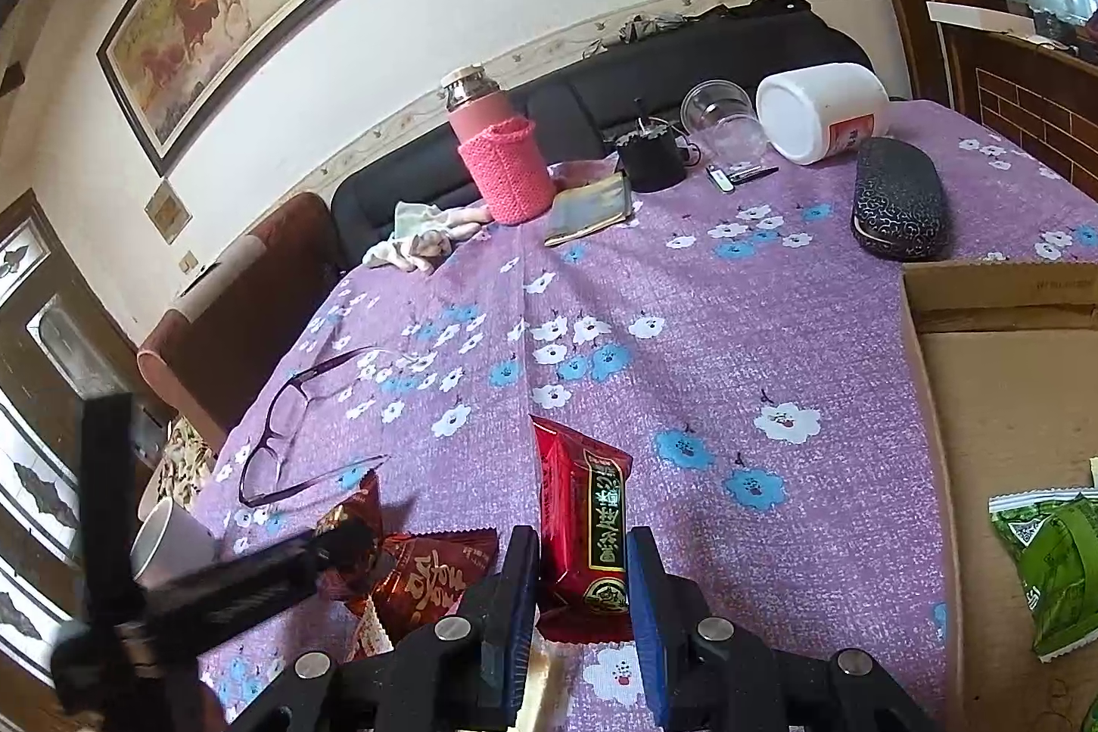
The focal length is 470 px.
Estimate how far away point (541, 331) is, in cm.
29.5
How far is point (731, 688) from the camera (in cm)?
6.1
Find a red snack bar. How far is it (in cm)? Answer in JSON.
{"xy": [584, 494], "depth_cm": 12.1}
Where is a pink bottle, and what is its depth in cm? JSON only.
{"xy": [505, 161], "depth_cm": 42.1}
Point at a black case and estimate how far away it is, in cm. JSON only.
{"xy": [898, 199], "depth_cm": 20.2}
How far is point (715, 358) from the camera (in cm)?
22.2
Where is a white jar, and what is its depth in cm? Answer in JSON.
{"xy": [819, 108], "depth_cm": 27.0}
